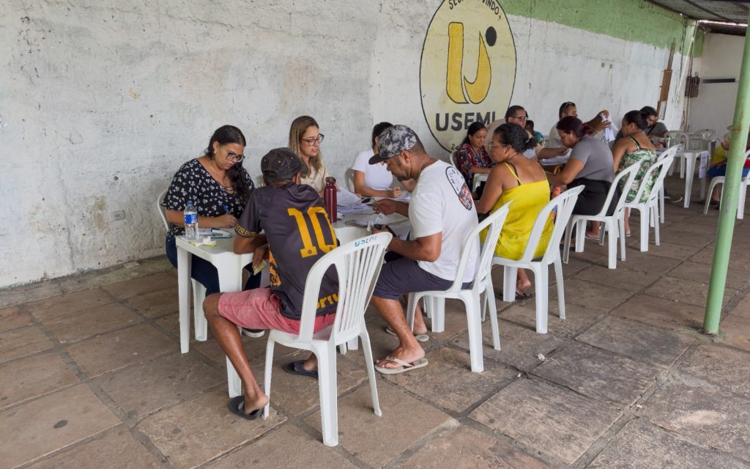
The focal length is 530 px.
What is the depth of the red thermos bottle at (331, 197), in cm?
285.2
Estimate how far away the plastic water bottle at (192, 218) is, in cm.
250.0
